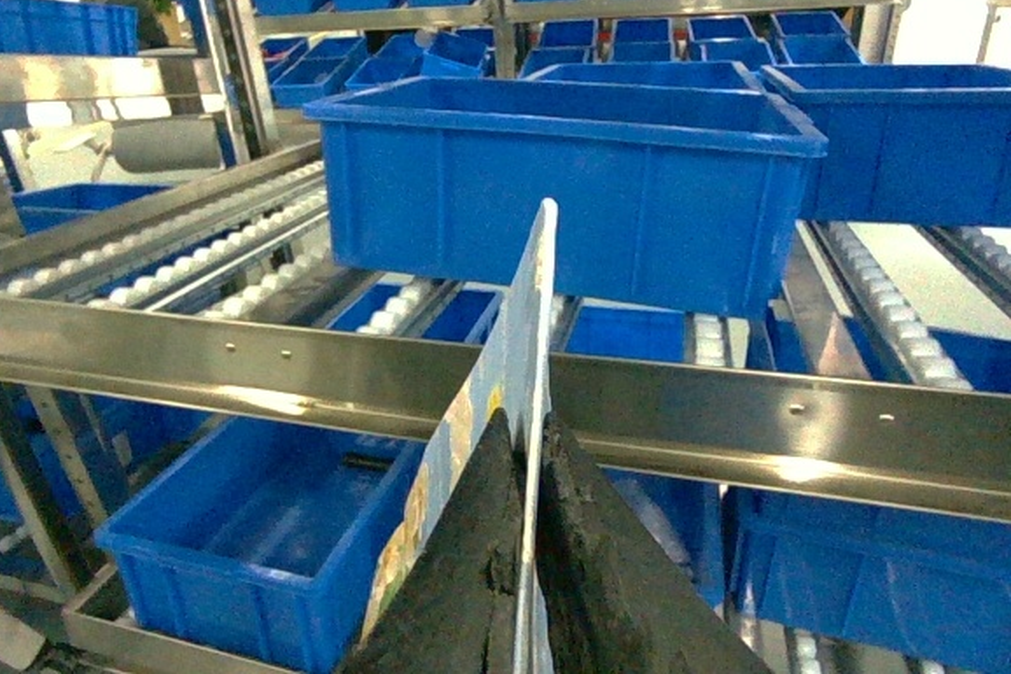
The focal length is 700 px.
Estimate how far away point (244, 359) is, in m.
0.643
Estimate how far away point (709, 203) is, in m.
0.595
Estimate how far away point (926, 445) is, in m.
0.502
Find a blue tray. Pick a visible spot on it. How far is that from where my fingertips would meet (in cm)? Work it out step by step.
Where the fingertips would meet: at (531, 428), depth: about 10.1 cm
Blue tray: at (565, 140), depth: about 61.2 cm
Forward = object depth - fingertip depth = 61.2 - 10.1 = 51.1 cm
Right of the fingertips: about 7.6 cm
Down from the fingertips: about -13.5 cm
Total distance = sqrt(forward^2 + right^2 + down^2) = sqrt(51.1^2 + 7.6^2 + (-13.5)^2) = 53.4 cm
